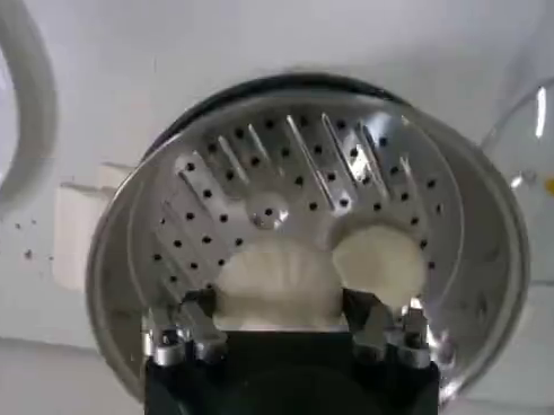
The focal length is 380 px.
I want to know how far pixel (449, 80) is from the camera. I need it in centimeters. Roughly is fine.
Around 43 cm.
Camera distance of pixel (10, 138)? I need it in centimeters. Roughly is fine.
Around 39 cm.
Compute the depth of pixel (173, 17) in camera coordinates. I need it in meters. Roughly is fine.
Around 0.37 m.
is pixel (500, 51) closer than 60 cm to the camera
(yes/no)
Yes.
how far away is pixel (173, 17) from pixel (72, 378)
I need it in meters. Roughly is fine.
Around 0.48 m.
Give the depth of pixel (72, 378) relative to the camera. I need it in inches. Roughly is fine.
Around 20 in.
